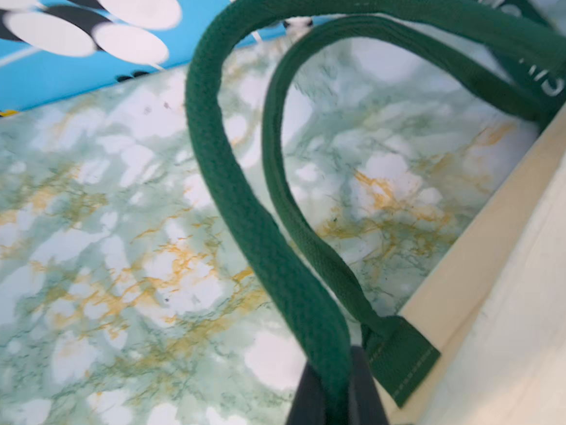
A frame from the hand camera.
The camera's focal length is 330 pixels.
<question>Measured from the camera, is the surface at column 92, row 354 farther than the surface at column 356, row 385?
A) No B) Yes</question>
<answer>B</answer>
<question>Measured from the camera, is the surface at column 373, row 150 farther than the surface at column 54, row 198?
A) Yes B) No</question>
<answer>B</answer>
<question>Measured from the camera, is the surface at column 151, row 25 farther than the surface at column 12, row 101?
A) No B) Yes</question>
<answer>A</answer>
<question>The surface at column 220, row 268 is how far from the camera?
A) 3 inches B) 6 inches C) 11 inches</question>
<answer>C</answer>
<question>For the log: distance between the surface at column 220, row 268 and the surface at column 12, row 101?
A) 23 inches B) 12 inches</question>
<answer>B</answer>
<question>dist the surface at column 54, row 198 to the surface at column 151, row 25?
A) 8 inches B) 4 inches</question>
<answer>A</answer>
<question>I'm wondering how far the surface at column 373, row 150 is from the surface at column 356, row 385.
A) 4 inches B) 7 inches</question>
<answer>B</answer>
